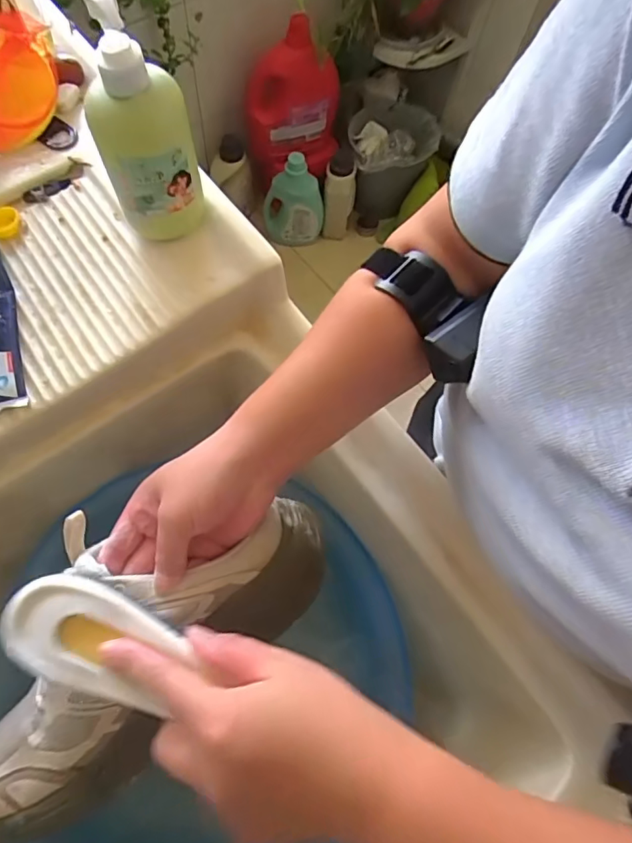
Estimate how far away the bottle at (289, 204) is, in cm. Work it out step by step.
Edges: (293, 152), (293, 246)
True span ≈ 28.5 cm
Apparent span = 246 − 152 = 94 px
Focal length ≈ 520 px
Depth = focal length × true span ÷ apparent span = 520 × 28.5 ÷ 94 = 157.7 cm
